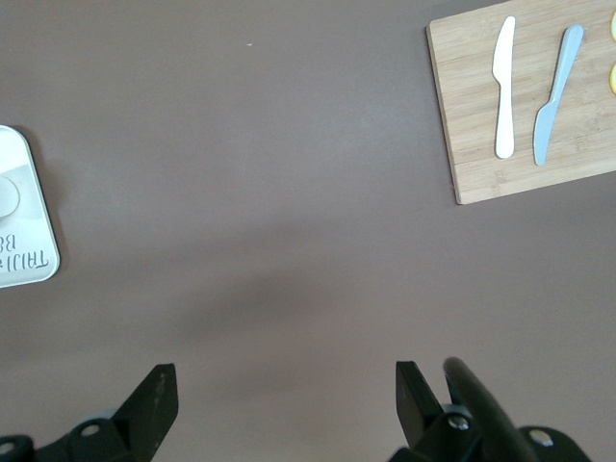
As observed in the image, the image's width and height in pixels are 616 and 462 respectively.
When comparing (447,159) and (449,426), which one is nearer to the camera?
(449,426)

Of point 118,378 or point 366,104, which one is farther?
point 118,378

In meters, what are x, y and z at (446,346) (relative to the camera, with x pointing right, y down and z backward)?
(0.199, 0.167, -0.542)

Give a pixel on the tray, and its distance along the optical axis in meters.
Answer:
(24,221), 0.525 meters

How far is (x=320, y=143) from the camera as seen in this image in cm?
50.3

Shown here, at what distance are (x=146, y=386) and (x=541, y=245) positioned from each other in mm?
546

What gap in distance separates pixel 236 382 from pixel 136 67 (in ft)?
1.527

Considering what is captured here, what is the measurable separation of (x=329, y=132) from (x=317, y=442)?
0.463 metres

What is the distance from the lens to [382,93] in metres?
0.491

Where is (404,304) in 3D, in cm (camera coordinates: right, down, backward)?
(13.5, 10.3, -53.4)

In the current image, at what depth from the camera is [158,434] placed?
131mm

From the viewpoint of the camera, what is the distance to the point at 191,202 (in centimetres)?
51.8

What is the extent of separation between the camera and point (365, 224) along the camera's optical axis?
1.699 feet

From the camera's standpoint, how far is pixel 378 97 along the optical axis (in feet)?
1.614

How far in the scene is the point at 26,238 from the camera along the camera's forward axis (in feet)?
1.733

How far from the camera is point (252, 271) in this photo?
0.531 m

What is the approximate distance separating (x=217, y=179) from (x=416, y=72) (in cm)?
30.2

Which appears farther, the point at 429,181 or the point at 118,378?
the point at 118,378
